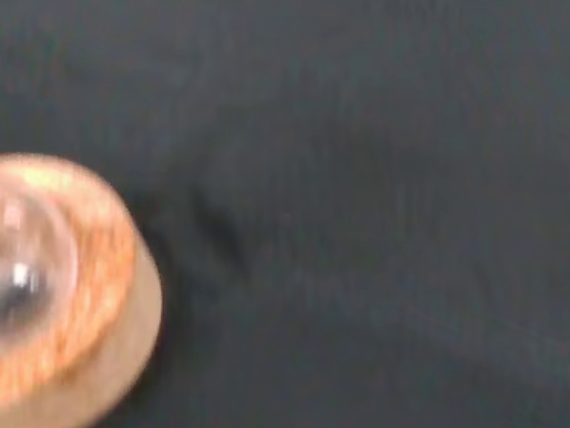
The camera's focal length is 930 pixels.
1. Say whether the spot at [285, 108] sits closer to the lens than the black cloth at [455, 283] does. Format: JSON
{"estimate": false}
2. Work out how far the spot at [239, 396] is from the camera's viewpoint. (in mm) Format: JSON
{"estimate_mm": 256}
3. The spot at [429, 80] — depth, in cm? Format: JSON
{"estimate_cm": 31.2}
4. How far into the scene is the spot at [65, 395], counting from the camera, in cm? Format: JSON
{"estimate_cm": 24.3}
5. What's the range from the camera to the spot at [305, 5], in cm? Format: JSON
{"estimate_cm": 34.1}
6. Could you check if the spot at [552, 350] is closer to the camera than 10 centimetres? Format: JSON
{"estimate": false}
